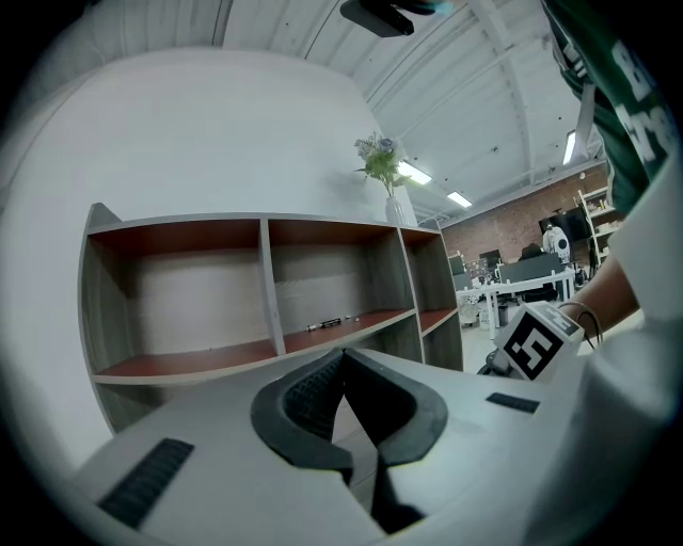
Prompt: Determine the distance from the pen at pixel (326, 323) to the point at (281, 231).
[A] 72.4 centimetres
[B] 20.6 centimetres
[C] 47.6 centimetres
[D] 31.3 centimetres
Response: B

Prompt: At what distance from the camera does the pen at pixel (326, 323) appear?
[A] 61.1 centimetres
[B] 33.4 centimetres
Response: B

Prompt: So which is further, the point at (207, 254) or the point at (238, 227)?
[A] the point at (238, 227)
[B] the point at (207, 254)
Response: B

